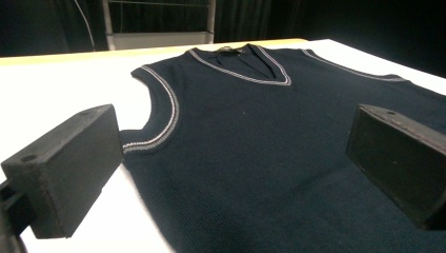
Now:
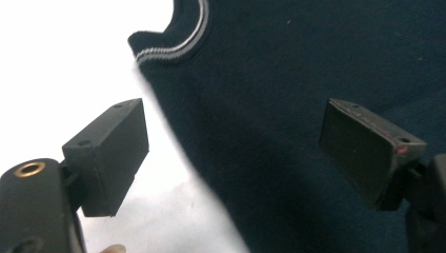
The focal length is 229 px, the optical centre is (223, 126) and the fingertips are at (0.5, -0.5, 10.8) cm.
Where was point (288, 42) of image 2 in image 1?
[244, 126]
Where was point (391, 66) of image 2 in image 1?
[328, 138]
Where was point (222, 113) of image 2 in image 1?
[190, 190]
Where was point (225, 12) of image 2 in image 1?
[193, 109]
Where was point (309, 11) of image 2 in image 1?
[258, 101]
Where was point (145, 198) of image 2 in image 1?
out of view
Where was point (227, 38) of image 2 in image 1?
[194, 128]
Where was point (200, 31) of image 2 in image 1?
[172, 125]
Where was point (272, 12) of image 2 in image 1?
[230, 104]
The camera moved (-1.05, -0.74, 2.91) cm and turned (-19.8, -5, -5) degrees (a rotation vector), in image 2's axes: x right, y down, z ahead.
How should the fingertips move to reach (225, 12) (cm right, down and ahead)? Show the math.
In image 1: (193, 109)
Lens distortion: small, but there's too little parallax to triangulate reliably
Depth by eye ~ 20.0 cm
Right of the camera = (x - centre x) * depth / focal length = (225 - 223) * 20.0 / 229 = 0.2 cm
Down from the camera = (y - centre y) * depth / focal length = (12 - 126) * 20.0 / 229 = -10.0 cm
From the fingertips = (right, down, depth) - fingertips = (0.2, -10.0, 20.0) - (0.5, -0.5, 10.8) = (-0.3, -9.5, 9.2) cm
Would closing now pinch that exact spot? no
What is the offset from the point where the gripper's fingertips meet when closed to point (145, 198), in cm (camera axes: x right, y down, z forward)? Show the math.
In image 1: out of view, so can't triangulate
Depth by eye ~ 11.6 cm
Right of the camera = (x - centre x) * depth / focal length = (145 - 223) * 11.6 / 229 = -4.0 cm
Down from the camera = (y - centre y) * depth / focal length = (198 - 126) * 11.6 / 229 = 3.6 cm
From the fingertips = (right, down, depth) - fingertips = (-4.0, 3.6, 11.6) - (0.5, -0.5, 10.8) = (-4.5, 4.1, 0.8) cm
Would closing now pinch that exact spot? no
